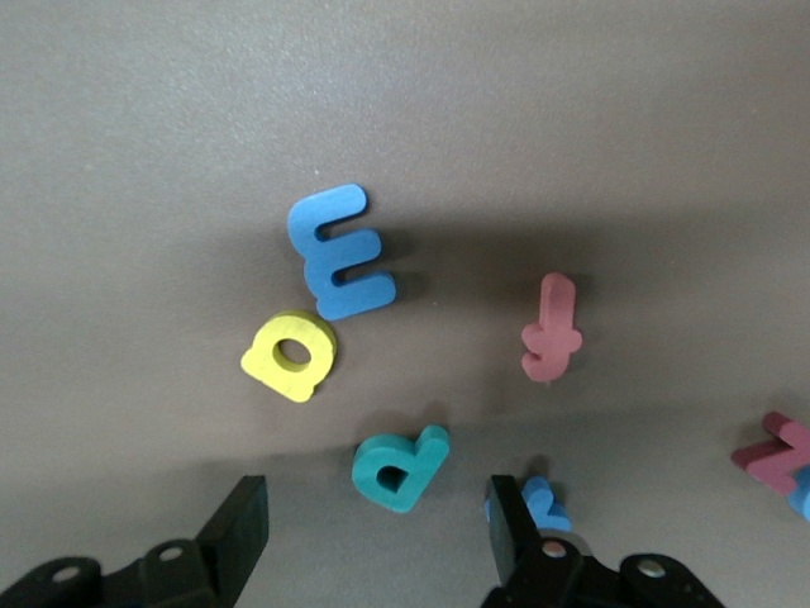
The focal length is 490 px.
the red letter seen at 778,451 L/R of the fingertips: Right.
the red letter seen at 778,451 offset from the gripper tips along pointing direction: 5 mm.
